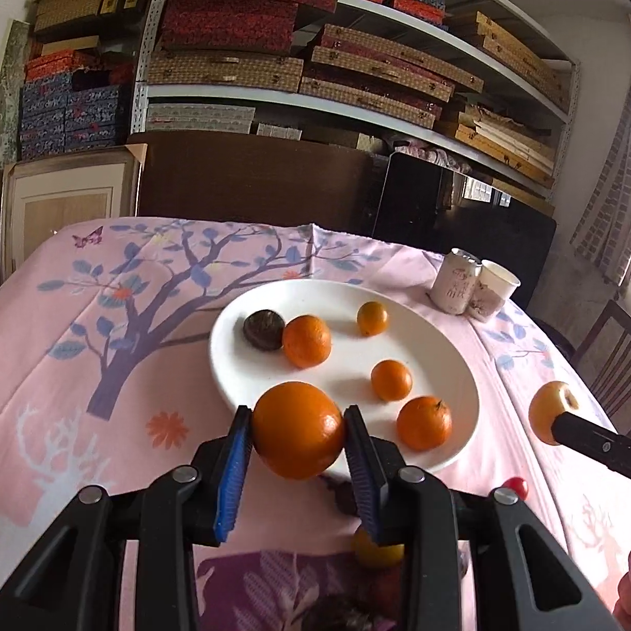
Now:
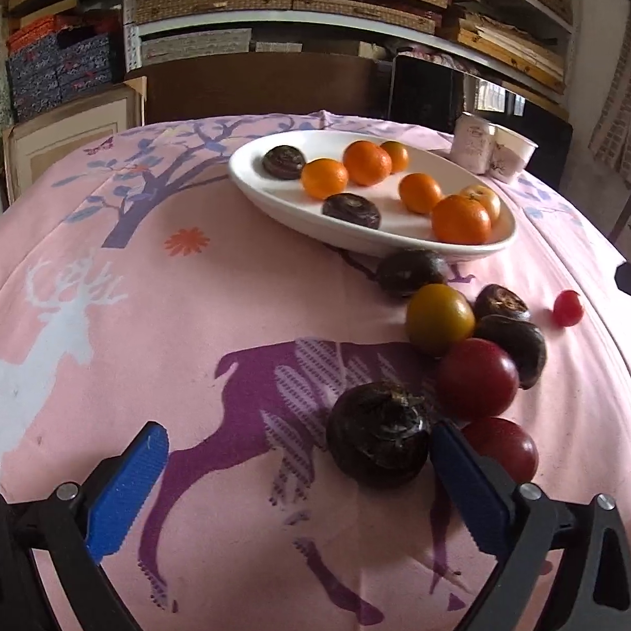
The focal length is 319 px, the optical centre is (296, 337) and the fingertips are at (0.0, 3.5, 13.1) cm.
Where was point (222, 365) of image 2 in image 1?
[202, 569]
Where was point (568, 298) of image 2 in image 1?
[513, 487]
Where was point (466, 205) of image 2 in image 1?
[431, 415]
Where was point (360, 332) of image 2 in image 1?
[315, 544]
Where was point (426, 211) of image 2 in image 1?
[394, 400]
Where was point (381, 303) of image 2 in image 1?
[335, 516]
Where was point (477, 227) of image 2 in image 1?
[439, 436]
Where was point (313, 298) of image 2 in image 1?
[277, 510]
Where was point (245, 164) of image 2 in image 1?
[224, 337]
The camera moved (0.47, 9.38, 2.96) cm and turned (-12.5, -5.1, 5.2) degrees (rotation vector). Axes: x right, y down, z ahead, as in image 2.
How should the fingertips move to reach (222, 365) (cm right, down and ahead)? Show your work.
In image 1: (202, 569)
Lens distortion: too large to triangulate
Depth ~ 14.8 cm
Right of the camera = (x - centre x) * depth / focal length = (222 - 296) * 14.8 / 319 = -3.4 cm
Down from the camera = (y - centre y) * depth / focal length = (365 - 337) * 14.8 / 319 = 1.3 cm
From the fingertips = (right, down, depth) - fingertips = (-3.4, 1.3, 14.8) - (0.0, 3.5, 13.1) = (-3.4, -2.2, 1.7) cm
Is that point where the fingertips would close? no
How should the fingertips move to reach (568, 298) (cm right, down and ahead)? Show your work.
In image 1: (513, 487)
Lens distortion: too large to triangulate
Depth ~ 17.2 cm
Right of the camera ~ 20.4 cm
Down from the camera ~ -2.9 cm
From the fingertips = (right, down, depth) - fingertips = (20.4, -2.9, 17.2) - (0.0, 3.5, 13.1) = (20.4, -6.4, 4.1) cm
Is that point where the fingertips would close? no
